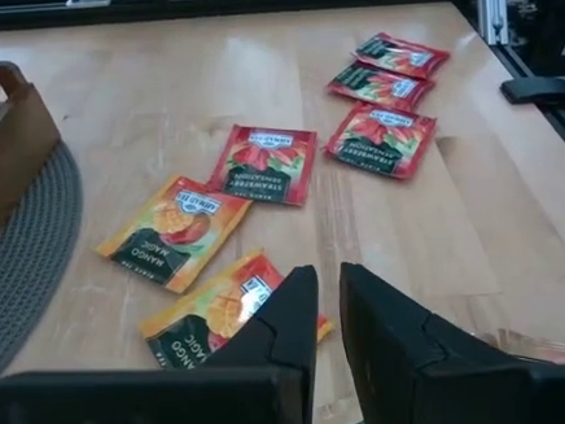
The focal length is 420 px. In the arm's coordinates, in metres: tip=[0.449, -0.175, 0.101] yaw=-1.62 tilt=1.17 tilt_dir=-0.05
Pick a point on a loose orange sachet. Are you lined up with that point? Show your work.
Loose orange sachet: at (210, 320)
Going straight down, the gripper lands at: (311, 420)
Error right in the image ≈ -0.049 m
Error up in the image ≈ 0.047 m
Image right, in the arm's axes = (cos(yaw), sin(yaw)) = (cos(-1.62), sin(-1.62)) = (-0.049, -0.999)
Image up, in the arm's axes = (-sin(yaw), cos(yaw)) = (0.999, -0.049)
Move = error right × image right + error up × image up = -0.049 × (-0.049, -0.999) + 0.047 × (0.999, -0.049) = (0.049, 0.047) m
Goal = tip + move = (0.449, -0.175) + (0.049, 0.047) = (0.498, -0.128) m
Distance to move = √(0.049² + 0.047²) = 0.068 m
Lined up (within 0.02 m)? 0.068 ≥ 0.02, so no
